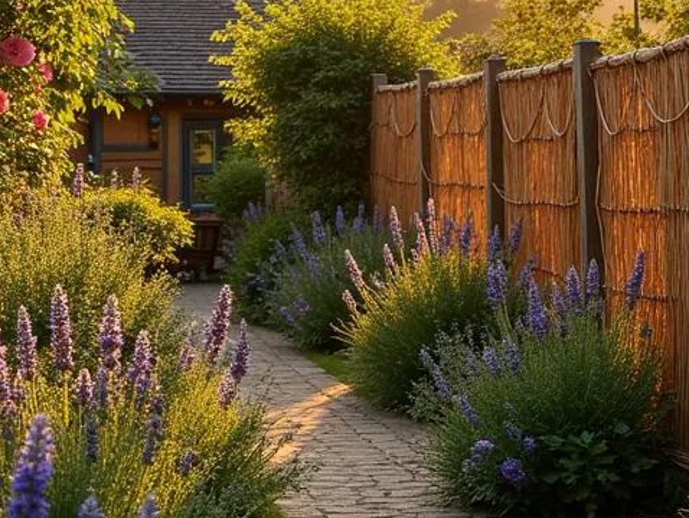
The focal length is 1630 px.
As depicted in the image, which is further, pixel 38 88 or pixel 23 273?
pixel 38 88

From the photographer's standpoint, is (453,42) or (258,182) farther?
(258,182)

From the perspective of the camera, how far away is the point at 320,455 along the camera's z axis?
8960 mm

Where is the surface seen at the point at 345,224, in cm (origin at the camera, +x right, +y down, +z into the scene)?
(1, -32, 1518)

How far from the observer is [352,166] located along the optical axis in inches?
664

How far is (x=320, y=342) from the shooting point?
14067mm

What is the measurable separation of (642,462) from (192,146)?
23.3m

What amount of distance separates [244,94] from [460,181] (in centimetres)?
610

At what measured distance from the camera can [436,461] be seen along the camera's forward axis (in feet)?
25.8

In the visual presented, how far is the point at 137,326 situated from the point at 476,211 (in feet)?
11.7

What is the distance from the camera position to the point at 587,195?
8800 mm

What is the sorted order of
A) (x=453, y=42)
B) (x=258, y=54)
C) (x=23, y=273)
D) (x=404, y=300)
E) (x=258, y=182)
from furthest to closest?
(x=258, y=182)
(x=453, y=42)
(x=258, y=54)
(x=404, y=300)
(x=23, y=273)

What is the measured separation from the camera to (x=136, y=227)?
748 inches

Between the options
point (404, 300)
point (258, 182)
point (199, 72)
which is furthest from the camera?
point (199, 72)

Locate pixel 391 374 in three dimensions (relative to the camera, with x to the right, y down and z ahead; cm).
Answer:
(30, 75, 1062)

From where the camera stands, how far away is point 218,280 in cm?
2393

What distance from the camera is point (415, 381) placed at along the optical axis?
1003 centimetres

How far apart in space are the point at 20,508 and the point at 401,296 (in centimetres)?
765

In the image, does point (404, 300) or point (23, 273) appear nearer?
point (23, 273)

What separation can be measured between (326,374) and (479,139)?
7.39 ft

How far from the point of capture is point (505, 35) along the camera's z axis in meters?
46.1

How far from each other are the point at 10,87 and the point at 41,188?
0.91m

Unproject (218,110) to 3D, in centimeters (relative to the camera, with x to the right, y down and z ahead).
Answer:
(-230, -272, 2999)
